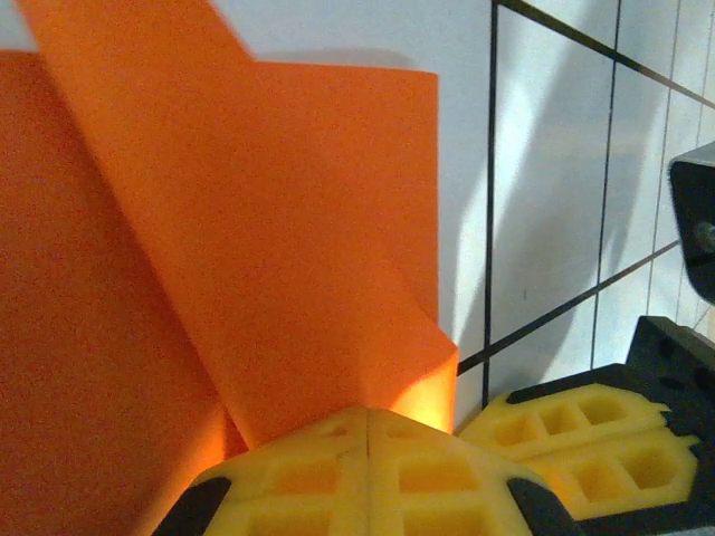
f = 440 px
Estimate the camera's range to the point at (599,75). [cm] 17.2 centimetres
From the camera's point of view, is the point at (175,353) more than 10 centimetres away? nope
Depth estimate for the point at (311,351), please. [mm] 80 millimetres
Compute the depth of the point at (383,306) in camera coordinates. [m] 0.094 metres
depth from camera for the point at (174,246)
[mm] 61 millimetres
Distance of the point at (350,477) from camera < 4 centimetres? nope
